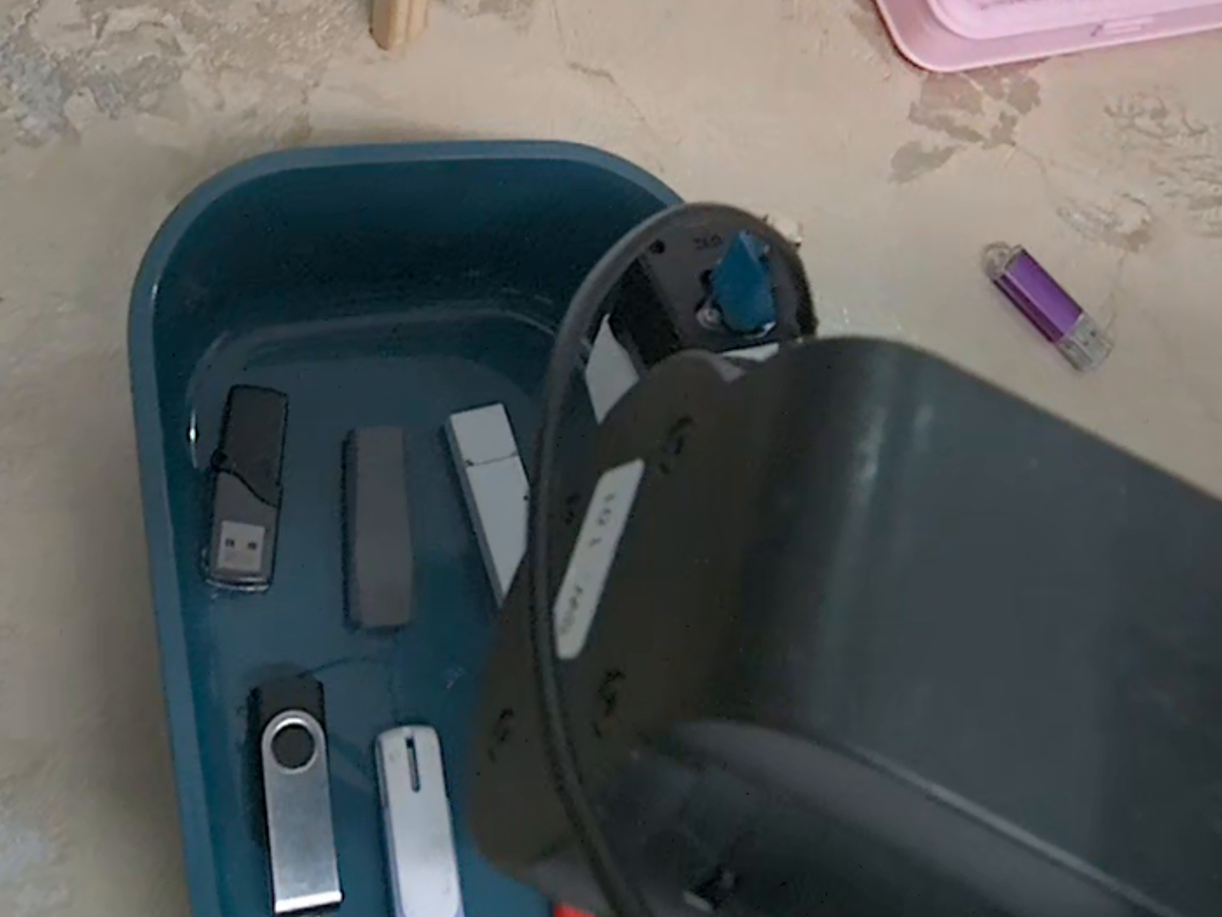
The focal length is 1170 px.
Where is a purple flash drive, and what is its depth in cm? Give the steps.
Pixel: (1020, 278)
Edges: (988, 248), (1100, 360)
Apparent size = √((1100 - 988)² + (360 - 248)²) = 158 px
Real size ≈ 5.5 cm
Distance = focal length · real size / apparent size = 1170 · 5.5 / 158 = 40.7 cm
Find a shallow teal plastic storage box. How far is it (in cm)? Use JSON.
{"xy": [356, 278], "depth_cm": 34.5}
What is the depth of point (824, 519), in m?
0.090
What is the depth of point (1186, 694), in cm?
9.4
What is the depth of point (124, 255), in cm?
34.5
